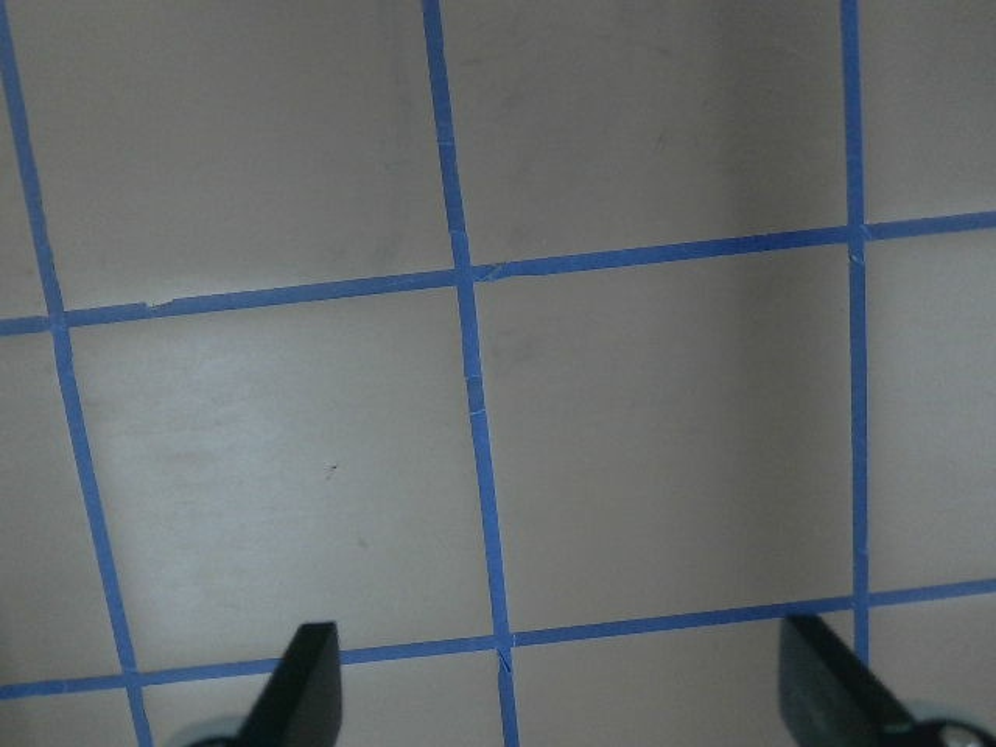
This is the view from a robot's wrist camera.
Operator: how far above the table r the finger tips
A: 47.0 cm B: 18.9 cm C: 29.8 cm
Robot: C
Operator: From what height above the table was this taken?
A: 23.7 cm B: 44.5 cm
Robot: B
